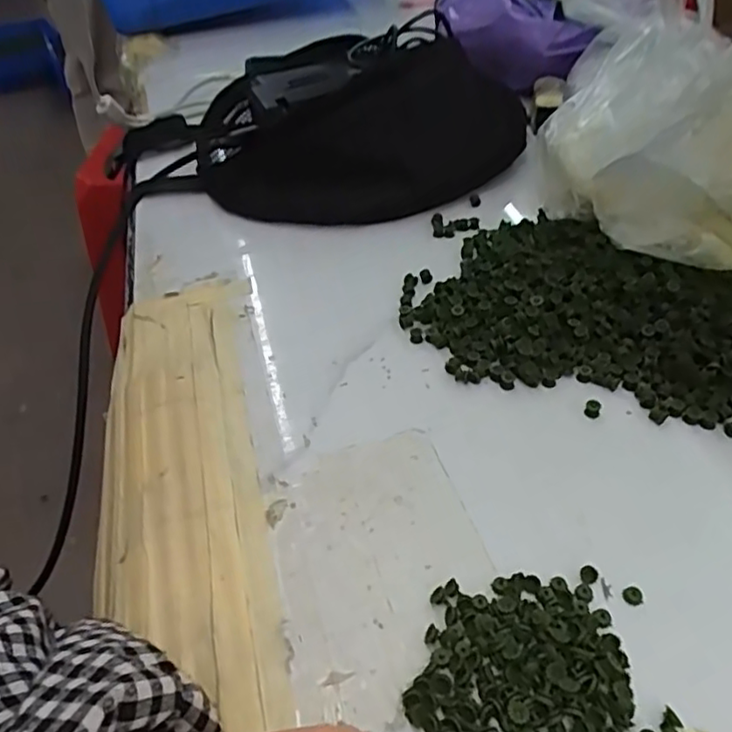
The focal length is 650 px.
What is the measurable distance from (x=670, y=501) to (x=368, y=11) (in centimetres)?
81.8

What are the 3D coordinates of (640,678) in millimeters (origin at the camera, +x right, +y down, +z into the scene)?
(98, 112, 233)

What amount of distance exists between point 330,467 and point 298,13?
71.1cm

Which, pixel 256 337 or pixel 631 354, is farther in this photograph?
pixel 256 337

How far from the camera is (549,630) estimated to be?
24.1 cm

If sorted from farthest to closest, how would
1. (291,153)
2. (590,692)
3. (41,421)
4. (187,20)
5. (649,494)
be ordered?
(41,421)
(187,20)
(291,153)
(649,494)
(590,692)

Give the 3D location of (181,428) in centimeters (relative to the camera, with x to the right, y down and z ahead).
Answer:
(-9.1, 3.1, 32.1)

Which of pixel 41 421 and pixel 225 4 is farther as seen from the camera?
pixel 41 421

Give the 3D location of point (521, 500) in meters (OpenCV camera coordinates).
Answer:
(0.070, 0.061, 0.294)

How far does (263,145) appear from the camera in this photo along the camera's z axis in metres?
0.468

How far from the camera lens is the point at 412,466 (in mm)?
310

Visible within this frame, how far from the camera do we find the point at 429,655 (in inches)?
9.58

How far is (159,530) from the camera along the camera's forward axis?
0.283 meters

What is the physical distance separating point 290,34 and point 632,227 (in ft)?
2.041

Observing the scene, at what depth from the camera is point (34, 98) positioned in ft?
6.573

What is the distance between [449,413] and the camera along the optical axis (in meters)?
0.333

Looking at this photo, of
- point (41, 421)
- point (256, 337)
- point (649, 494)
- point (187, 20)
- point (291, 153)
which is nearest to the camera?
point (649, 494)

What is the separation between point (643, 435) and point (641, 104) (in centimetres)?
21.1

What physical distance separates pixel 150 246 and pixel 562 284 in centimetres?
27.8

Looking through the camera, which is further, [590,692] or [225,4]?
[225,4]

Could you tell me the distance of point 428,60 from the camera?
0.467 meters

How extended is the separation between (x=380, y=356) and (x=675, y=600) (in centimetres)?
18.5

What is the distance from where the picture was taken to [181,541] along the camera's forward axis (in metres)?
0.278
